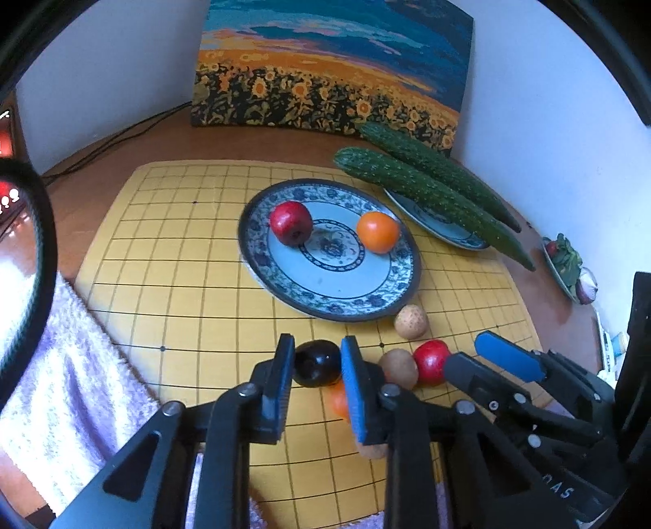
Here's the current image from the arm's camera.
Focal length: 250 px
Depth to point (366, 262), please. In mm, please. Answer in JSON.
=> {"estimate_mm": 197}
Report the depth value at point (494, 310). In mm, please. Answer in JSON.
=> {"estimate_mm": 210}
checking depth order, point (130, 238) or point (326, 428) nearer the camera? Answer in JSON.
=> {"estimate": "point (326, 428)"}
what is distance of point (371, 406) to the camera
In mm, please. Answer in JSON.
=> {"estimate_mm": 73}
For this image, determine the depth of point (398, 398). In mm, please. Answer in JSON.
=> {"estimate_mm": 73}
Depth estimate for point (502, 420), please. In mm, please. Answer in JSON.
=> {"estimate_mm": 77}
